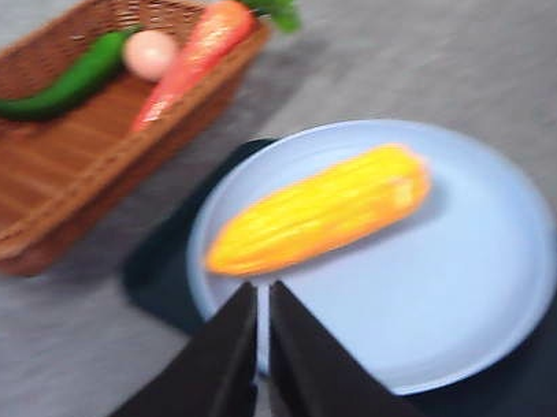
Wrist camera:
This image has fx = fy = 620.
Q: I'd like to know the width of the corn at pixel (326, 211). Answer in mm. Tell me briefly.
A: For the corn at pixel (326, 211), the width is 42 millimeters.
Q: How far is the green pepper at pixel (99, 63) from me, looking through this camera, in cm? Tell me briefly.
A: The range from the camera to the green pepper at pixel (99, 63) is 52.8 centimeters.
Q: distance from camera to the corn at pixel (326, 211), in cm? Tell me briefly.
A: Looking through the camera, the corn at pixel (326, 211) is about 34.6 centimeters away.
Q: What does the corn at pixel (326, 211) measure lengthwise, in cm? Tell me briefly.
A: The maximum extent of the corn at pixel (326, 211) is roughly 13.8 centimeters.
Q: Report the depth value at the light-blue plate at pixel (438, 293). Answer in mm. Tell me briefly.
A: The depth of the light-blue plate at pixel (438, 293) is 342 millimeters.
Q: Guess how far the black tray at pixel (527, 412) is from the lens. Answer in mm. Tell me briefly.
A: The range from the camera to the black tray at pixel (527, 412) is 290 millimeters.
